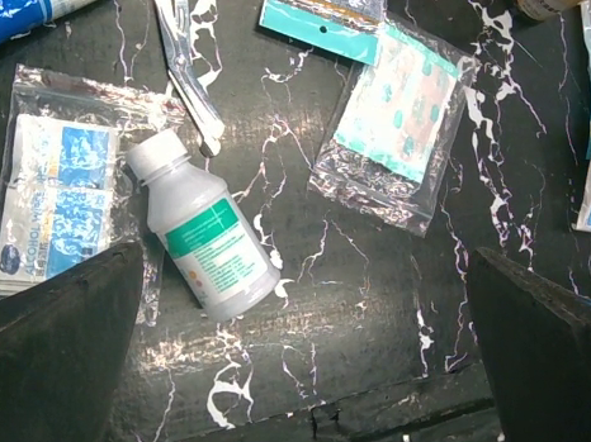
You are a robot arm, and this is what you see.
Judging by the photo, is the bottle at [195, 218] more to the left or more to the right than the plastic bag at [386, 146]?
Left
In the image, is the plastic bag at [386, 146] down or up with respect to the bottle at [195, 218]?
Up
